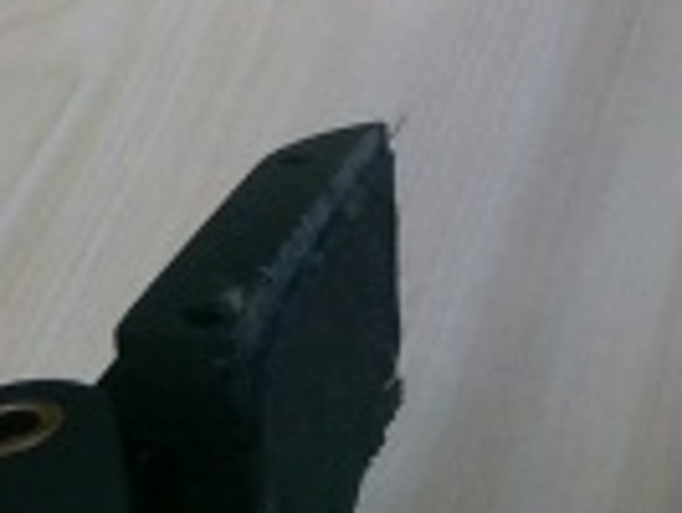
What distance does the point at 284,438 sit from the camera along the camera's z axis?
8.0cm

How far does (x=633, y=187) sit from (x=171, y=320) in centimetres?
13.4

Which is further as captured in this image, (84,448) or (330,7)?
(330,7)

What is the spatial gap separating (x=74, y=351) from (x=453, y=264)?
66mm

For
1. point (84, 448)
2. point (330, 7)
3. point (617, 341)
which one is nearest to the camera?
point (84, 448)

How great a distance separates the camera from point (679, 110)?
0.654 feet

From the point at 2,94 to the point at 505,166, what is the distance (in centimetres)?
10.3

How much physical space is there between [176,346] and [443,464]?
115 millimetres

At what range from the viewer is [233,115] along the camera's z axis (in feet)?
0.738

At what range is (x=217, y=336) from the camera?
75 mm

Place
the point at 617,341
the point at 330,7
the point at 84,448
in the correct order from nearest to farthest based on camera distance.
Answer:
the point at 84,448
the point at 617,341
the point at 330,7

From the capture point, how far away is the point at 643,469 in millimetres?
174

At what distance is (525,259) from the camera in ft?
0.641

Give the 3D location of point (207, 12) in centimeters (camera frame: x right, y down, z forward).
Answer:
(-2.6, -5.0, 23.9)

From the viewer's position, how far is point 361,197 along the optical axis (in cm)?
9.5

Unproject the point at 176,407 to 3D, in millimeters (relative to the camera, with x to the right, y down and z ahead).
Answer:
(-10, 9, 76)

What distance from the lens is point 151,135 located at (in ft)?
0.748

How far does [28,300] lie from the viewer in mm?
219

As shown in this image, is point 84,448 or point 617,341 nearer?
point 84,448

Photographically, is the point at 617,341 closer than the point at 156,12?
Yes

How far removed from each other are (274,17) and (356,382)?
0.152 metres

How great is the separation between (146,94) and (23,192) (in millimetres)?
28

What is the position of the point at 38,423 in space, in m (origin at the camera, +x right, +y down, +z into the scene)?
(-0.018, 0.010, 0.077)
